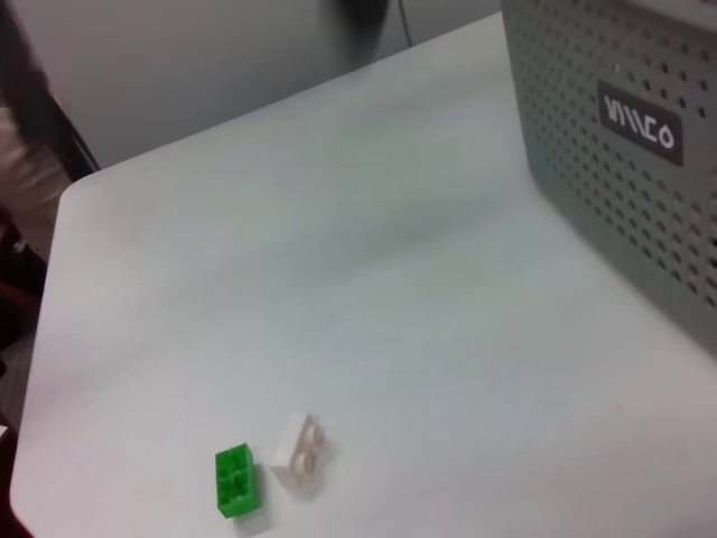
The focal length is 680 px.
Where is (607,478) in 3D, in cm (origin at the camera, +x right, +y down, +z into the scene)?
(9.9, 8.4, 28.1)

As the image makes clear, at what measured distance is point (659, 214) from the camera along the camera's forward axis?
0.967ft

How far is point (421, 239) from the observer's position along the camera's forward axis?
1.454 feet

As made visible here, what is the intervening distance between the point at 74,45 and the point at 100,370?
1.436 ft

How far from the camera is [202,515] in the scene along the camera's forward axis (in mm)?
323

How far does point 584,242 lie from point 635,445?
0.140 m

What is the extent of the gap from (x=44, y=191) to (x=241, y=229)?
3.101 ft

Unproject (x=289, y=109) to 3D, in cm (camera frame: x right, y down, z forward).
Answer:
(-7.4, -16.0, 67.0)

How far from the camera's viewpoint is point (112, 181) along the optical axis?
0.654 m

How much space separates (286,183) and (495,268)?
0.221 meters

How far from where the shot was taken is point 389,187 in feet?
1.655

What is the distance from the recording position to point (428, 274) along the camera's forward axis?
41.3 cm

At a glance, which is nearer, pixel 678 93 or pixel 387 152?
pixel 678 93

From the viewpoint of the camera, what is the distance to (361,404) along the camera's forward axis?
348 millimetres

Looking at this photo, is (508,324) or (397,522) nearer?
(397,522)

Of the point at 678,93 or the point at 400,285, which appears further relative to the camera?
the point at 400,285

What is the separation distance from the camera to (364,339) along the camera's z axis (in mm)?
385
